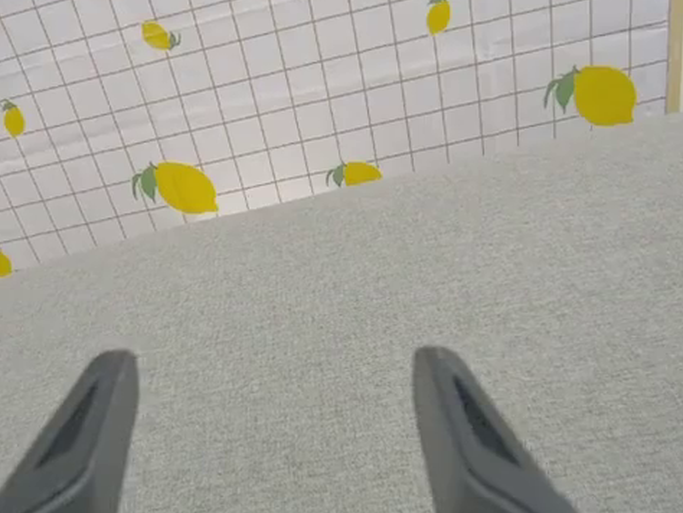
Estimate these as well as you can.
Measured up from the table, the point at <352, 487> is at 0 in.
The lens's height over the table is 8 in.
